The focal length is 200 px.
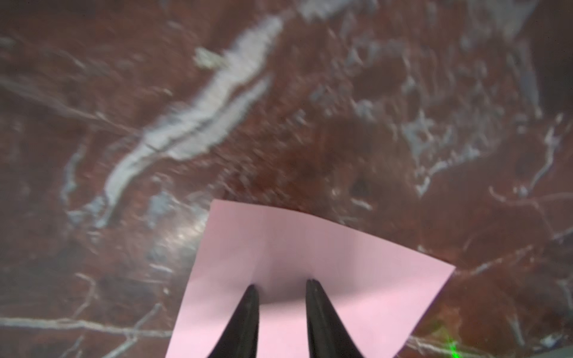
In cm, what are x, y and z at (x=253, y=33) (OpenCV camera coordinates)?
(-1.0, -4.5, 6.9)

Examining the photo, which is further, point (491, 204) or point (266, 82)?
point (491, 204)

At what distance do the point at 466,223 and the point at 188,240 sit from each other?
0.424ft

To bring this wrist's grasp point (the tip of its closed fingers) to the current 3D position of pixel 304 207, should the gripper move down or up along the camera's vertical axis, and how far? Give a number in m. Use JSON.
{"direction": "up", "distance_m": 0.038}

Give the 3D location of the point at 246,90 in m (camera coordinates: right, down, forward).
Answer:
(-0.013, -0.029, 0.073)

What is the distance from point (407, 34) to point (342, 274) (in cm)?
9.7

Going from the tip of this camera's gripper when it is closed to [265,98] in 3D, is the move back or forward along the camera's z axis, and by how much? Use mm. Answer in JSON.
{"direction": "back", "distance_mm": 21}

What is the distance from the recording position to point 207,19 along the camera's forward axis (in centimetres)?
6.7

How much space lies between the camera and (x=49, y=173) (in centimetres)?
7.6

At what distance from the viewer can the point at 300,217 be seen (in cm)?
8.8

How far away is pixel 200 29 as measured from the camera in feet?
0.221

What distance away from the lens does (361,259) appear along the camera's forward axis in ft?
0.316

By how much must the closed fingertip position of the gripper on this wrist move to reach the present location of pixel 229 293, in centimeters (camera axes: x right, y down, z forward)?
(-2.6, 0.2, 0.2)

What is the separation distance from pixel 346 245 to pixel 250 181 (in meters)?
0.052

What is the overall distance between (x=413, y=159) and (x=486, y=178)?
3.7 centimetres

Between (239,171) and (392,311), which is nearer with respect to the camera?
(239,171)

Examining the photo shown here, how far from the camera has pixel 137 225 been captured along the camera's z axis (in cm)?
8.4

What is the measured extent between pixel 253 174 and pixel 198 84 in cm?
3.6

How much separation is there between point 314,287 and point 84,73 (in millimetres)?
113

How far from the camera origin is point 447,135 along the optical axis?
0.084 m

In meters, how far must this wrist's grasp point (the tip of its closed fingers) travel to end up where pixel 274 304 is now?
0.011

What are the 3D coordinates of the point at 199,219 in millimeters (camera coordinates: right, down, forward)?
(-35, 17, 85)

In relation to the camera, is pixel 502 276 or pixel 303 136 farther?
pixel 502 276

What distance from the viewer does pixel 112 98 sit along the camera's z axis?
2.79 inches

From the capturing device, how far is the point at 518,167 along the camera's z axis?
0.295 ft
